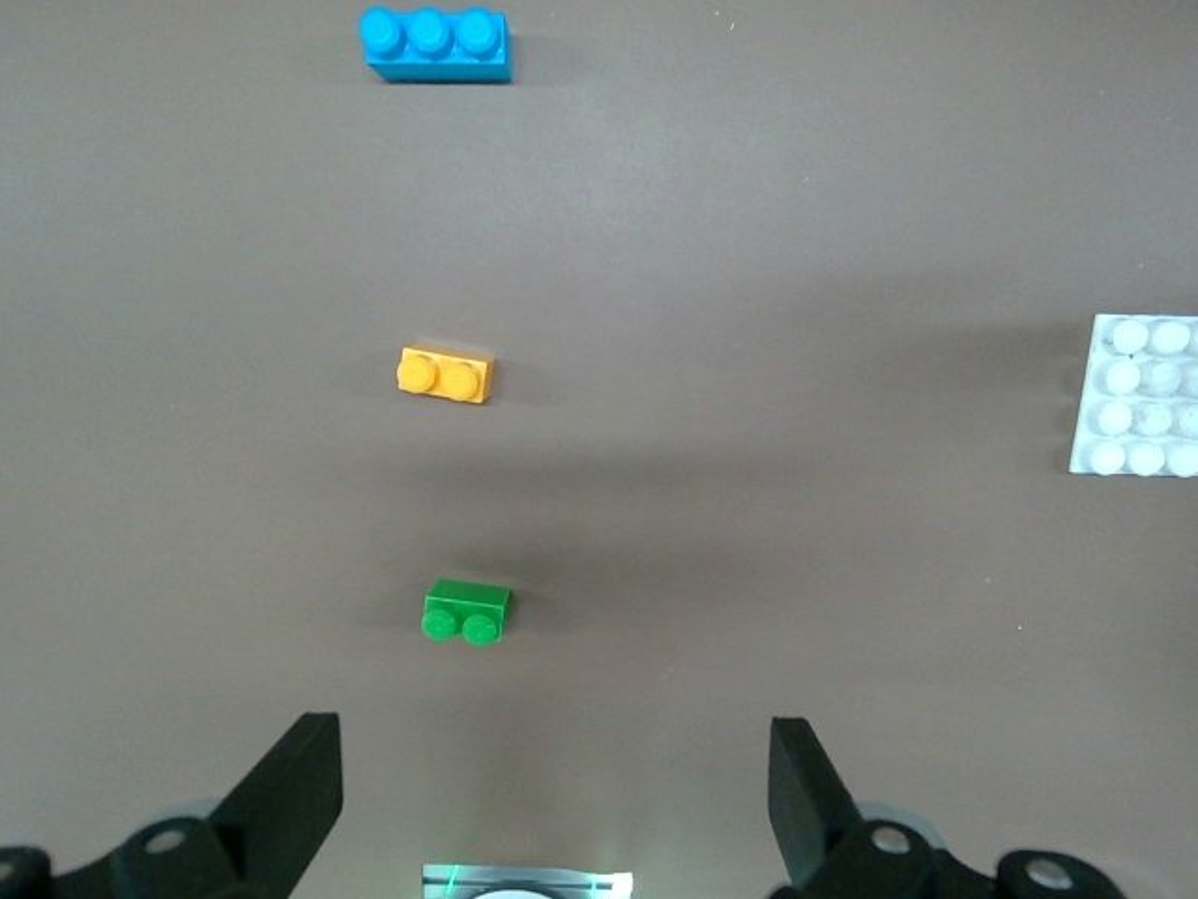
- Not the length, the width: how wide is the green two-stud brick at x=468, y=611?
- approximately 4.5 centimeters
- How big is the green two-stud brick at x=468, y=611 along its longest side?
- approximately 6.6 centimeters
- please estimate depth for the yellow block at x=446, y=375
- approximately 53.2 centimeters
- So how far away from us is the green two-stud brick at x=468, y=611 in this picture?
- approximately 57.5 centimeters
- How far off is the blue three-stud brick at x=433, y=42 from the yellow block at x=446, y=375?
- approximately 22.0 centimeters
